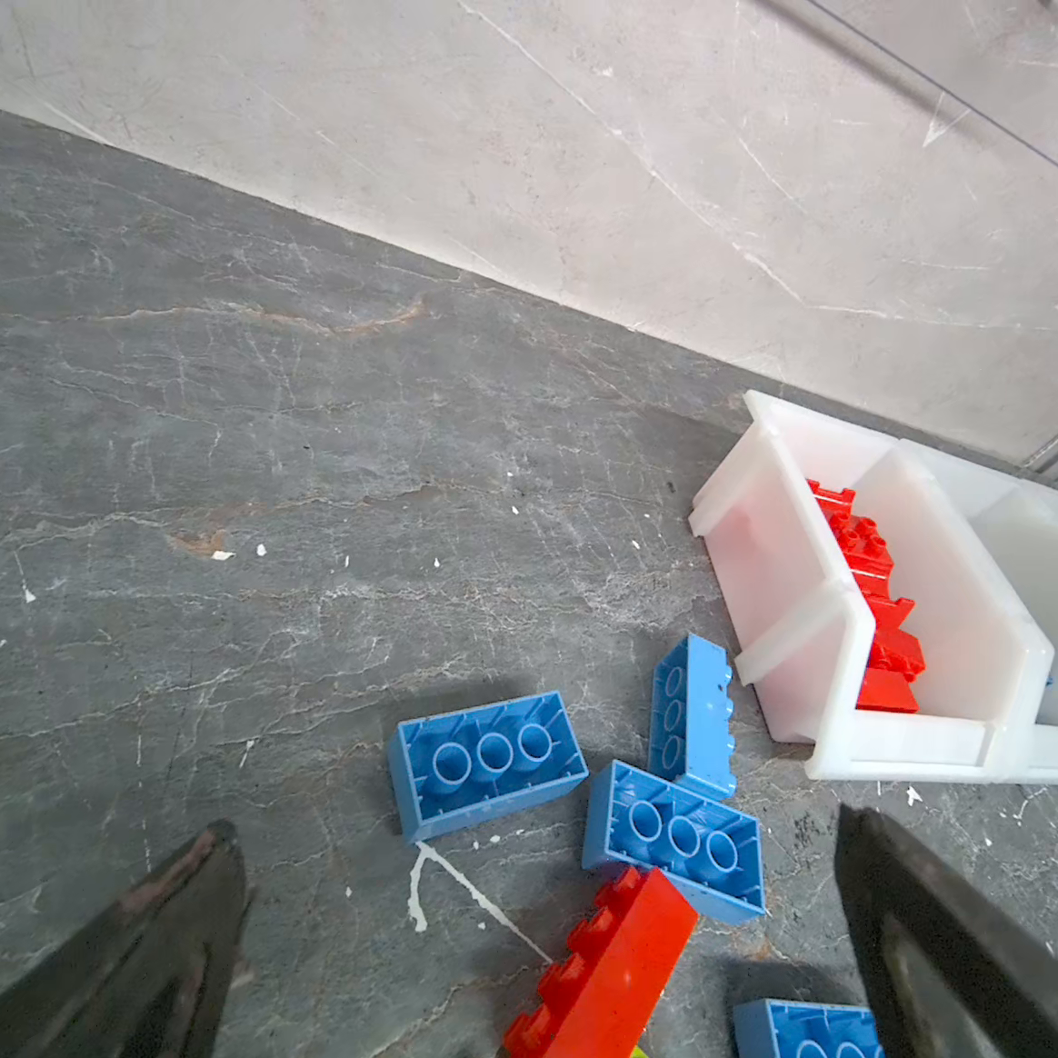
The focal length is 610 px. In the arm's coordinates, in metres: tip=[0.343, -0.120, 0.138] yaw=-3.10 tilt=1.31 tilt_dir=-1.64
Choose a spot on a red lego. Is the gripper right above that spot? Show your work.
Red lego: at (572, 1039)
Going straight down, the gripper lands at: (378, 1030)
Error right in the image ≈ 0.046 m
Error up in the image ≈ -0.004 m
Image right, in the arm's axes = (cos(yaw), sin(yaw)) = (cos(-3.10), sin(-3.10)) = (-0.999, -0.042)
Image up, in the arm's axes = (-sin(yaw), cos(yaw)) = (0.042, -0.999)
Move = error right · image right + error up · image up = 0.046 · (-0.999, -0.042) + (-0.004) · (0.042, -0.999) = (-0.046, 0.002) m
Goal = tip + move = (0.343, -0.120) + (-0.046, 0.002) = (0.297, -0.118) m
Length of the move = √((-0.046)² + 0.002²) = 0.046 m
Lined up (within 0.02 m)? 0.046 ≥ 0.02, so no
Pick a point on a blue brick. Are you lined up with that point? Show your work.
Blue brick: at (481, 763)
Going straight down, the gripper lands at: (378, 1030)
Error right in the image ≈ 0.017 m
Error up in the image ≈ 0.064 m
Image right, in the arm's axes = (cos(yaw), sin(yaw)) = (cos(-3.10), sin(-3.10)) = (-0.999, -0.042)
Image up, in the arm's axes = (-sin(yaw), cos(yaw)) = (0.042, -0.999)
Move = error right · image right + error up · image up = 0.017 · (-0.999, -0.042) + 0.064 · (0.042, -0.999) = (-0.014, -0.065) m
Goal = tip + move = (0.343, -0.120) + (-0.014, -0.065) = (0.329, -0.185) m
Length of the move = √((-0.014)² + (-0.065)²) = 0.066 m
Lined up (within 0.02 m)? 0.066 ≥ 0.02, so no
